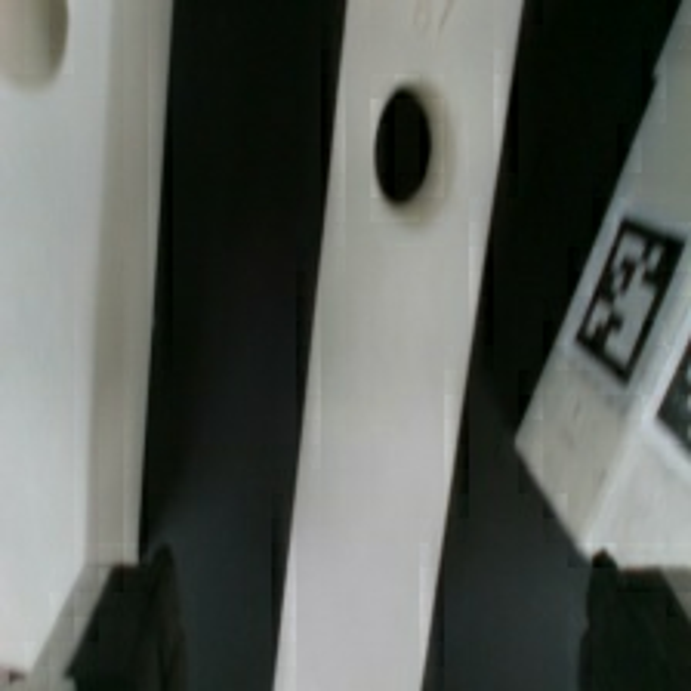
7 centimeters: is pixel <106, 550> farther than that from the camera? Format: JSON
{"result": true}
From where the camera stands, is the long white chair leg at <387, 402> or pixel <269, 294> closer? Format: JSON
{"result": "long white chair leg at <387, 402>"}
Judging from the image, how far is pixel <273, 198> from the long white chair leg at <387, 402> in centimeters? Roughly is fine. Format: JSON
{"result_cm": 4}
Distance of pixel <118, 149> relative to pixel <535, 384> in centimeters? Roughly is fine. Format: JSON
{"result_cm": 10}
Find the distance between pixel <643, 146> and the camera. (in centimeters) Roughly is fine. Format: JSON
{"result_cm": 11}
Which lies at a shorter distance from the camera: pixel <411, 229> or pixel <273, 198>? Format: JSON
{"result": "pixel <411, 229>"}
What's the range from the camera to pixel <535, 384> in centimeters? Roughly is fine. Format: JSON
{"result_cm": 13}
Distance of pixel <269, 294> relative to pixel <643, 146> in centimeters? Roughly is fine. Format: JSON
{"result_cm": 9}
